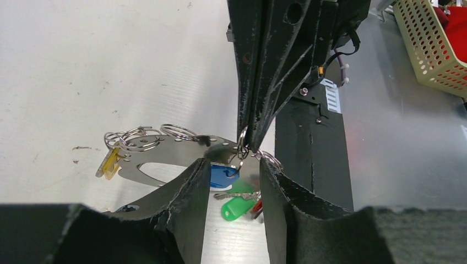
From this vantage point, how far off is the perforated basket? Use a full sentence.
The distance between the lens and the perforated basket is 19.3 inches.
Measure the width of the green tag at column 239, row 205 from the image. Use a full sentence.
For the green tag at column 239, row 205, the width is 0.9 inches.
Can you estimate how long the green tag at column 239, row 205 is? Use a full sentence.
The span of the green tag at column 239, row 205 along its longest direction is 1.5 inches.
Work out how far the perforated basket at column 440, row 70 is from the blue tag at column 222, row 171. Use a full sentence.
A string stretched from the perforated basket at column 440, row 70 to the blue tag at column 222, row 171 would measure 22.3 inches.
